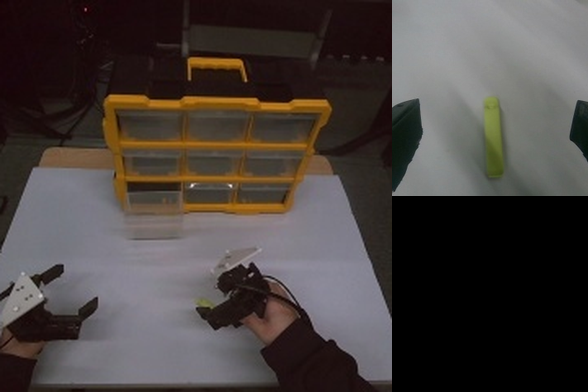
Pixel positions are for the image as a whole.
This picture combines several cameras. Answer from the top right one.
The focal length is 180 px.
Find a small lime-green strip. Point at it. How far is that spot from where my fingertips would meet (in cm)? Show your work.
Where the fingertips would meet: at (491, 109), depth ≈ 11.2 cm
Small lime-green strip: at (493, 136), depth ≈ 14.8 cm
Forward = object depth - fingertip depth = 14.8 - 11.2 = 3.6 cm
Right of the fingertips ≈ 0.4 cm
Down from the fingertips ≈ 2.5 cm
Straight-line distance = √(forward² + right² + down²) = √(3.6² + 0.4² + 2.5²) = 4.4 cm
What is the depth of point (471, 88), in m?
0.170
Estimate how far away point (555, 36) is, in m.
0.181
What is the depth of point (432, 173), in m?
0.150
